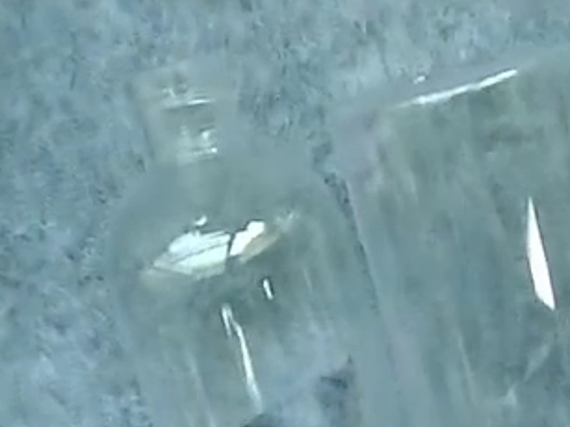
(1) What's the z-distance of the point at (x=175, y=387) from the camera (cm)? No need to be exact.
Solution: 17
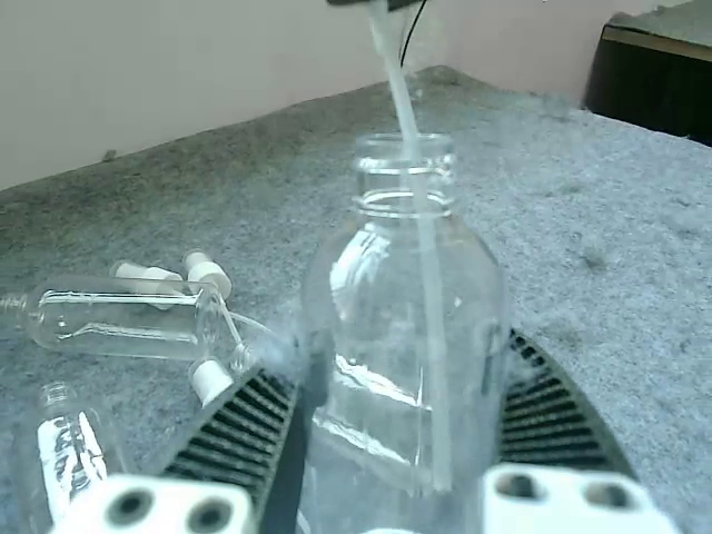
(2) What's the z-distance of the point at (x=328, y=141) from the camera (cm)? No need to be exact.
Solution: 50
